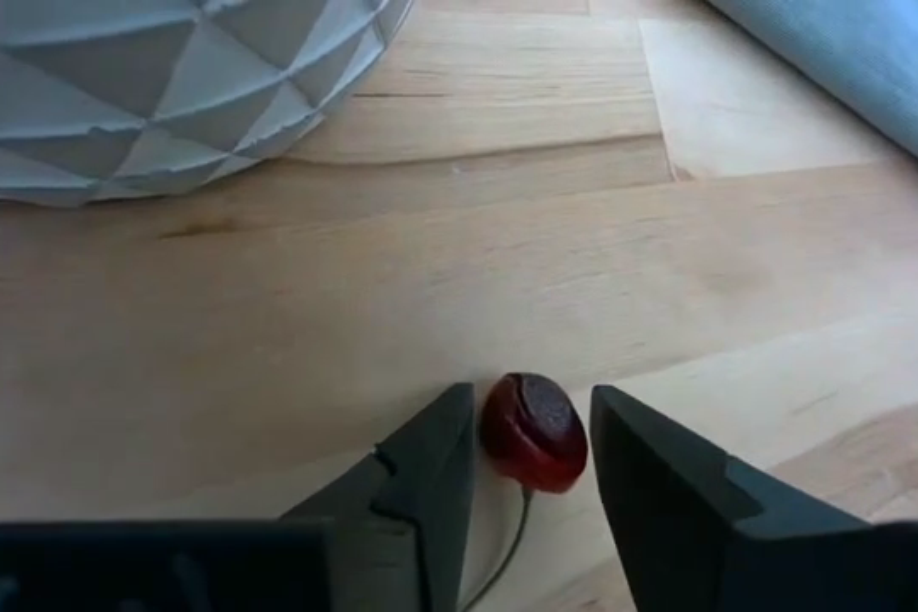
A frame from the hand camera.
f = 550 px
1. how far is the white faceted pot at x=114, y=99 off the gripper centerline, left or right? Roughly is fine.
Left: 2 in
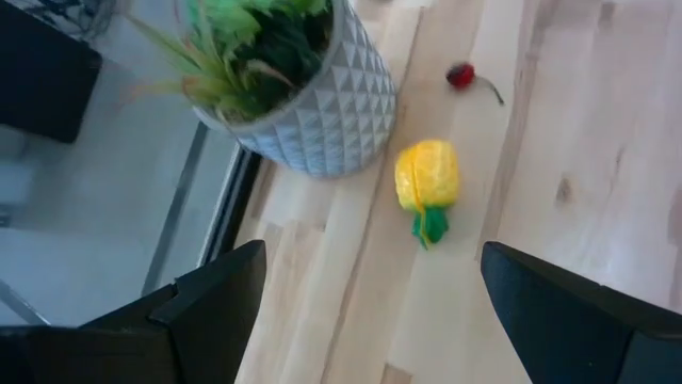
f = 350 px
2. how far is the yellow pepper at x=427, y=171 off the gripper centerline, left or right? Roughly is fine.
Right: 2 in
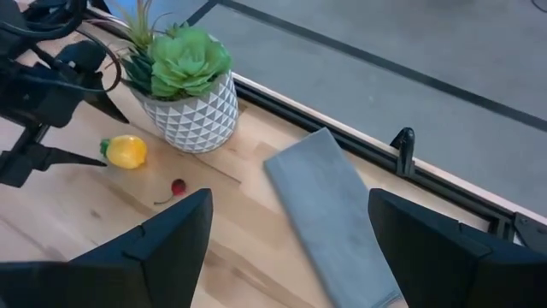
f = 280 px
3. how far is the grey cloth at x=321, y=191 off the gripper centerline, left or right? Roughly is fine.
Right: 2 in
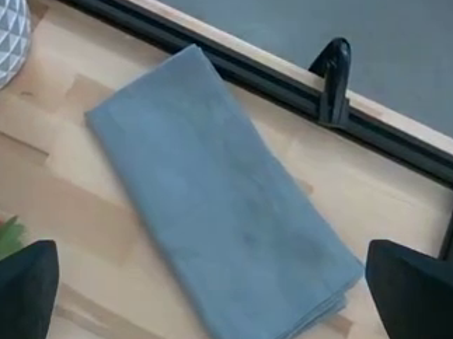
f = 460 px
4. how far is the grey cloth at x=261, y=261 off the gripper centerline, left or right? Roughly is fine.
Right: 2 in
